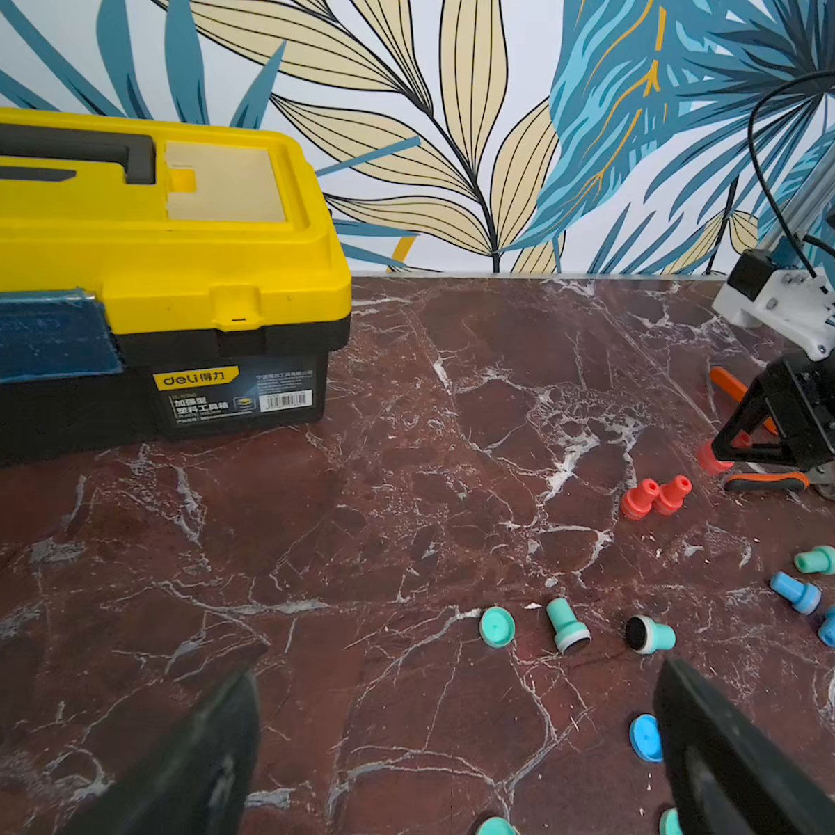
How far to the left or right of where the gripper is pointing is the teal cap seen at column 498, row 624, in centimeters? 3 cm to the right, more or less.
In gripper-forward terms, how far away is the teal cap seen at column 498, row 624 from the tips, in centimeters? 19 cm from the fingertips.
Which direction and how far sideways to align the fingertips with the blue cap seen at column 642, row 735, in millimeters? Just about 133 mm to the right.
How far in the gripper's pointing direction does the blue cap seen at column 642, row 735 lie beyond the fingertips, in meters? Close to 0.14 m.
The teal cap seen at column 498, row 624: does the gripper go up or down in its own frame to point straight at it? Move down.
